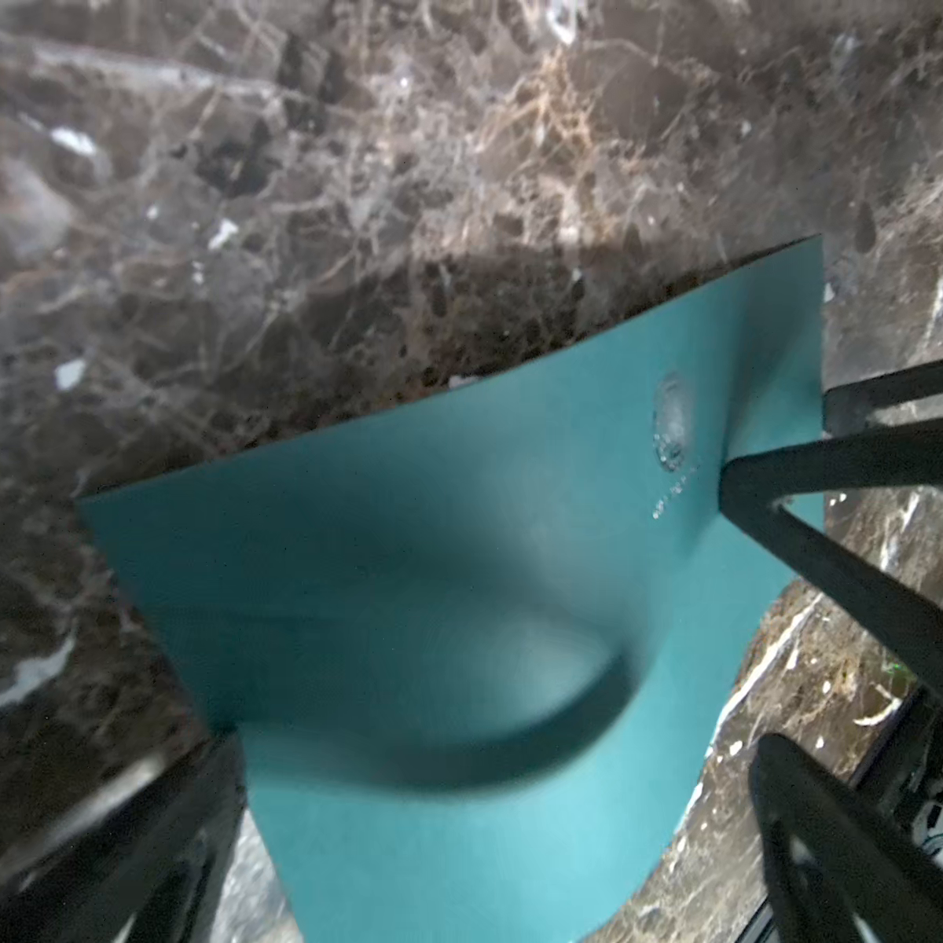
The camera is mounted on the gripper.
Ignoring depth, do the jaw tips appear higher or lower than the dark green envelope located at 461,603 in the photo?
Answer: The jaw tips are lower in the photo.
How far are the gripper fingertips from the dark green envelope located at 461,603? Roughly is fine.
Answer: 3 centimetres from the fingertips.
